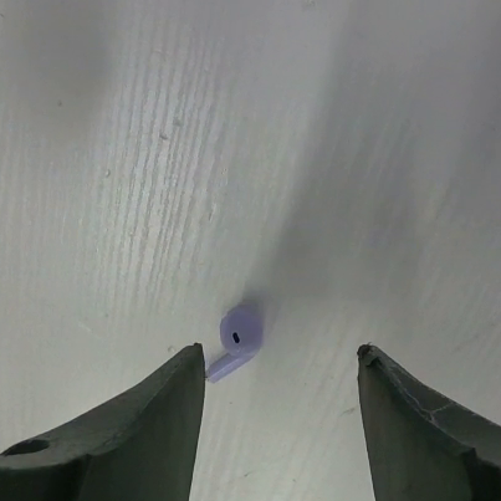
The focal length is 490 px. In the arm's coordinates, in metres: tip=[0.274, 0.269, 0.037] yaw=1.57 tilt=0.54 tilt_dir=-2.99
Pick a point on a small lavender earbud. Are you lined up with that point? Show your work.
Small lavender earbud: at (241, 323)
Going straight down, the gripper lands at: (288, 320)
Offset right in the image ≈ -0.016 m
Offset up in the image ≈ 0.002 m
Image right, in the arm's axes = (cos(yaw), sin(yaw)) = (cos(1.57), sin(1.57)) = (0.001, 1.000)
Image up, in the arm's axes = (-sin(yaw), cos(yaw)) = (-1.000, 0.001)
Move = offset right × image right + offset up × image up = -0.016 × (0.001, 1.000) + 0.002 × (-1.000, 0.001) = (-0.002, -0.016) m
Goal = tip + move = (0.274, 0.269) + (-0.002, -0.016) = (0.272, 0.253) m
Distance to move = √((-0.002)² + (-0.016)²) = 0.016 m
Lined up (within 0.02 m)? 0.016 < 0.02, so yes
